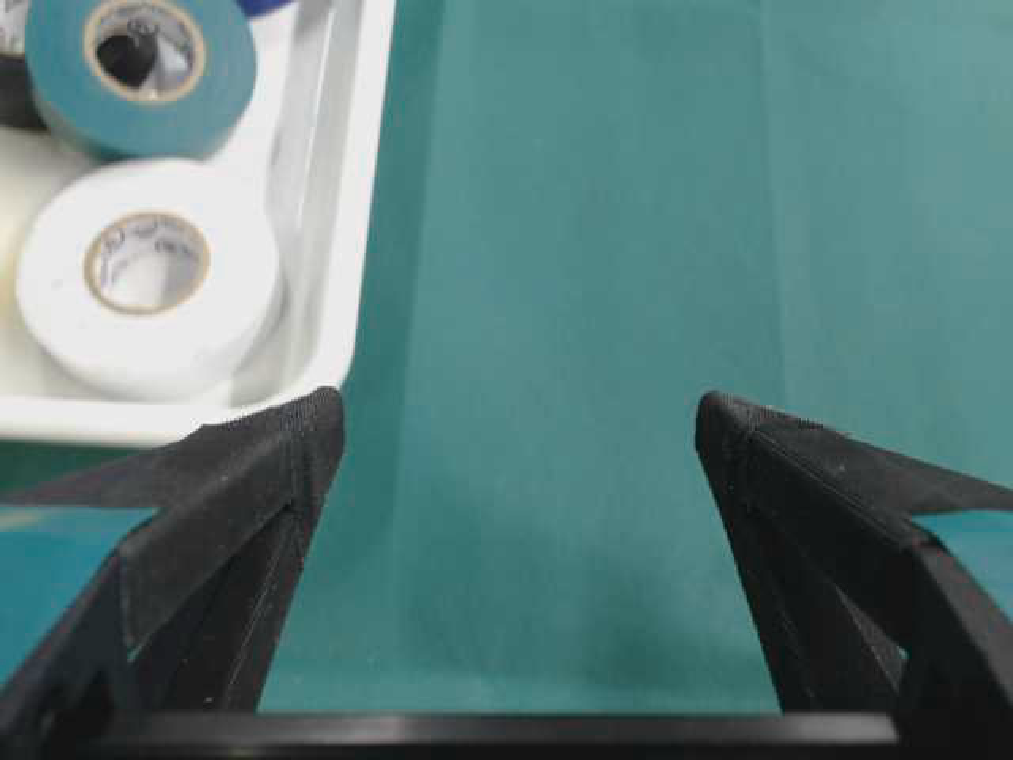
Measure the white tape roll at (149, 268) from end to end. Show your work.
Actual size: about 7.7 cm
Edges: (64, 365), (242, 187)
Size in pixels = sqrt((242 - 64)^2 + (365 - 187)^2) = 252 px
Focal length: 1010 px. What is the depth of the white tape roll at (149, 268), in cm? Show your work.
Depth = focal length * actual size / size in pixels = 1010 * 7.7 / 252 = 30.9 cm
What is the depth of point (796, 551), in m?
0.136
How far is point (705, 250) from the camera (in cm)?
33.5
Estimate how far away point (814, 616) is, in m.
0.129
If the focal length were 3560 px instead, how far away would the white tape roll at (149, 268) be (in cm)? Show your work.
Depth = focal length * actual size / size in pixels = 3560 * 7.7 / 252 = 108.8 cm
